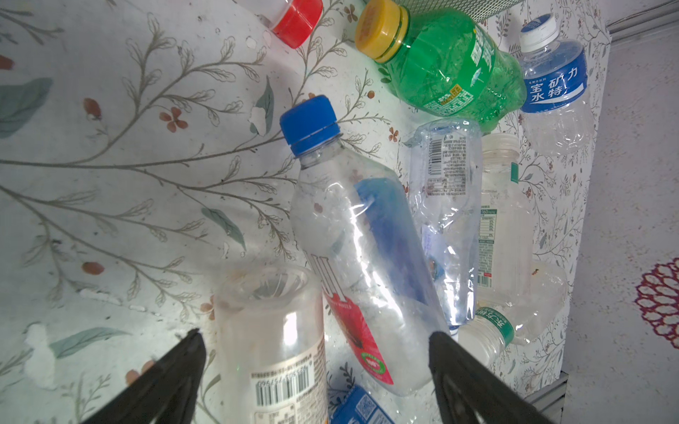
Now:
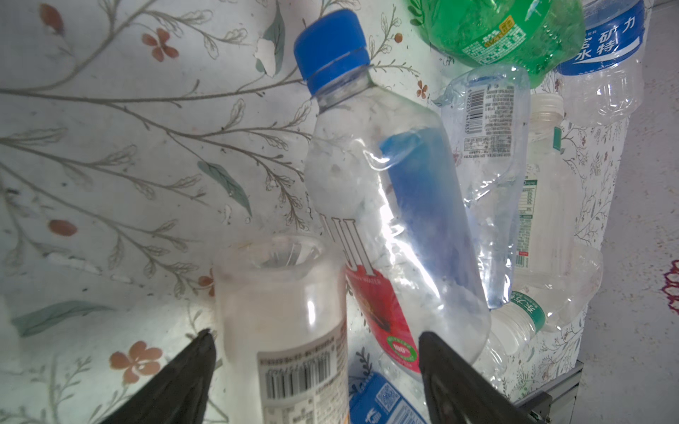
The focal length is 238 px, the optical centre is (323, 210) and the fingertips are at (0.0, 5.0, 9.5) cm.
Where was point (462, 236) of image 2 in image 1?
[418, 268]
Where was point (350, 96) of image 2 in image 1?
[324, 159]
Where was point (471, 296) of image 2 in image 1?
[429, 317]
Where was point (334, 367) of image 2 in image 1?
[312, 379]
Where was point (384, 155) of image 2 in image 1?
[352, 205]
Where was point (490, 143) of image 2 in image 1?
[448, 183]
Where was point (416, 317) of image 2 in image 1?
[383, 336]
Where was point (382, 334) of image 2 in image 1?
[358, 350]
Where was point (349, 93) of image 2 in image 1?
[323, 156]
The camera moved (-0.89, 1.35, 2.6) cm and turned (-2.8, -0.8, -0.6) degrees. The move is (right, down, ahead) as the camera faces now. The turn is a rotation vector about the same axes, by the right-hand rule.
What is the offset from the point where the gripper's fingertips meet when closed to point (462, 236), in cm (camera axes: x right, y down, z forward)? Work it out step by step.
Match in image 1: (418, 268)
Lens distortion: small
Without the rotation = (418, 268) rotated by (2.8, 0.8, 0.6) degrees = (420, 257)
Parallax in x = 420 - 462 = -42 px
Pixels from centre = 420 - 323 = 97 px
Depth = (focal length × move right - pixels from centre × move ahead) / parallax = (238 × (-0.89) - 97 × 2.6) / (-42) = (-211.82 - 252.2) / (-42) = -464.02 / (-42) = 11.0 cm
Right of the camera = (x - centre x) × depth / focal length = (462 - 323) × 11.0 / 238 = 6.4 cm
Down from the camera = (y - centre y) × depth / focal length = (236 - 210) × 11.0 / 238 = 1.2 cm
From the fingertips = (right, down, depth) - fingertips = (6.4, 1.2, 11.0) - (0.0, 5.0, 9.5) = (6.4, -3.8, 1.5) cm
Would the fingertips close on that exact spot? no
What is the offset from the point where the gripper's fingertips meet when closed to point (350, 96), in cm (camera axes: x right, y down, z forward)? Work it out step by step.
Match in image 1: (324, 159)
Lens distortion: small
Without the rotation = (324, 159) rotated by (2.8, 0.8, 0.6) degrees = (328, 147)
Parallax in y = 147 - 96 = 51 px
Pixels from centre = 147 - 210 = -63 px
Depth = (focal length × move down - pixels from centre × move ahead) / parallax = (238 × 1.35 - (-63) × 2.6) / 51 = (321.3 - (-163.8)) / 51 = 485.1 / 51 = 9.5 cm
Right of the camera ≈ 1.1 cm
Down from the camera ≈ -4.2 cm
From the fingertips = (right, down, depth) - fingertips = (1.1, -4.2, 9.5) - (0.0, 5.0, 9.5) = (1.1, -9.2, 0.0) cm
Would the fingertips close on that exact spot? no
